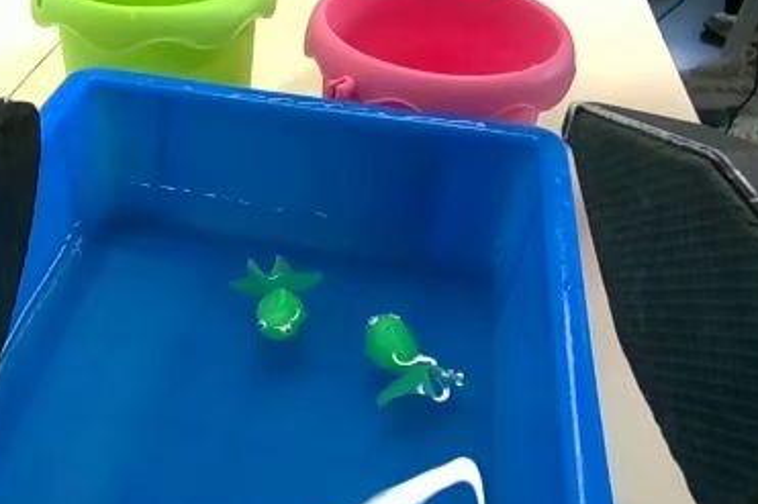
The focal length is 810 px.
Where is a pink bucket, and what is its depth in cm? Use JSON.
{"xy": [421, 41], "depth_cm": 41.0}
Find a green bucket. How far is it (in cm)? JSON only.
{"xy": [172, 11], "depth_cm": 34.7}
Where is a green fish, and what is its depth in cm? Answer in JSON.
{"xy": [282, 313], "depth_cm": 29.4}
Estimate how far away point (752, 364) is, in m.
0.065
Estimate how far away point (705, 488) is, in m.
0.072
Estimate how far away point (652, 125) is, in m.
0.083
